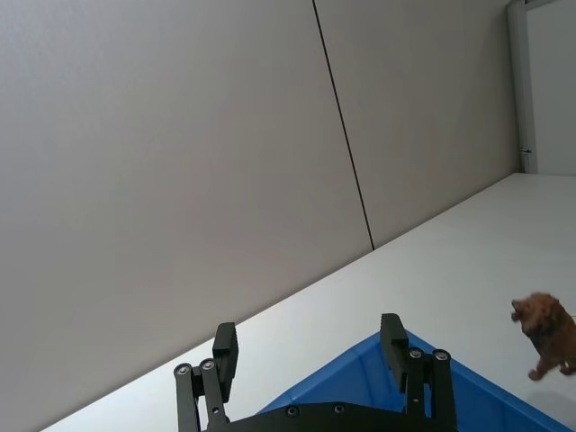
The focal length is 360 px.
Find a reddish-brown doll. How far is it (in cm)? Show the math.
Location: (546, 331)
Edge pixels: (535, 292), (557, 366)
Span in the image = √((557 − 535)² + (366 − 292)²) = 77 px
True span ≈ 5.3 cm
Depth = focal length × true span / span in the image = 360 × 5.3 / 77 = 24.8 cm
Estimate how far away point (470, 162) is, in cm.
74.5
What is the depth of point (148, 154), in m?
0.471
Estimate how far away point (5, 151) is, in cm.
40.1
